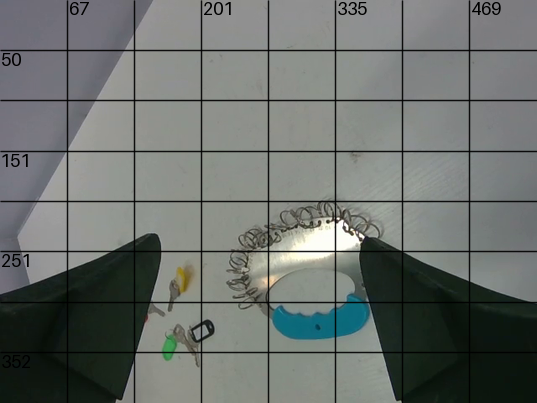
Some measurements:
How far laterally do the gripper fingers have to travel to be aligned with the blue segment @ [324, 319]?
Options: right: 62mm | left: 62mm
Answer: right: 62mm
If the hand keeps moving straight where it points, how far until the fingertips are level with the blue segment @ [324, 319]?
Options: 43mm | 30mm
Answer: 43mm
